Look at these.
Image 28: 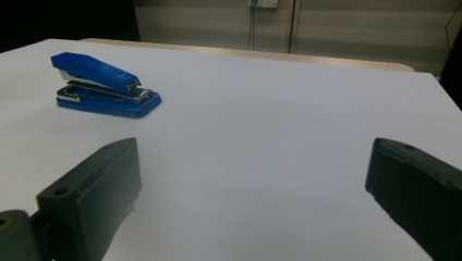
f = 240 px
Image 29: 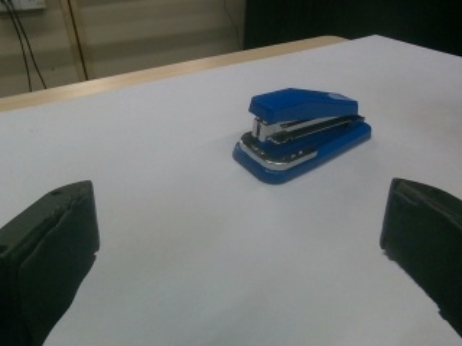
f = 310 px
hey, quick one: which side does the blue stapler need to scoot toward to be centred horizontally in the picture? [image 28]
right
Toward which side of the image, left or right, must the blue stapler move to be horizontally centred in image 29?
left
